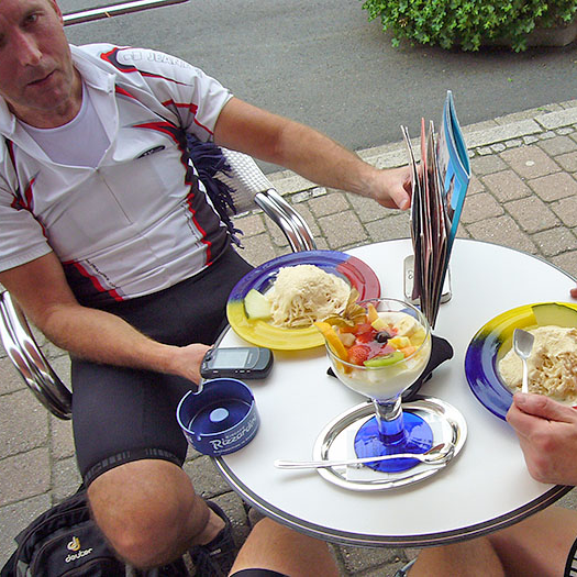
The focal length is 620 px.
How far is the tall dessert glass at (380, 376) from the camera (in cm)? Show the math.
Edge pixels: (342, 322), (403, 450)
Physical size across the line of sight: about 16.3 cm
Size in the image = sqrt((403 - 342)^2 + (450 - 322)^2) = 142 px
Distance from the camera = focal length * physical size / size in the image = 620 * 16.3 / 142 = 71.2 cm
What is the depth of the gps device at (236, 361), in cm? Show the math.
Edge pixels: (201, 363), (273, 363)
Physical size across the line of sight: about 10.9 cm
Size in the image = 273 - 201 = 72 px
Distance from the camera = focal length * physical size / size in the image = 620 * 10.9 / 72 = 93.9 cm
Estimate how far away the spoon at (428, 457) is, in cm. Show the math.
Edge pixels: (282, 469), (454, 453)
Physical size across the line of sight: about 20.8 cm
Size in the image = sqrt((454 - 282)^2 + (469 - 453)^2) = 173 px
Distance from the camera = focal length * physical size / size in the image = 620 * 20.8 / 173 = 74.5 cm
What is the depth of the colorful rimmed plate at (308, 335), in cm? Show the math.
Edge pixels: (229, 296), (380, 296)
Physical size across the line of sight: about 23.9 cm
Size in the image = 380 - 229 = 151 px
Distance from the camera = focal length * physical size / size in the image = 620 * 23.9 / 151 = 98.1 cm
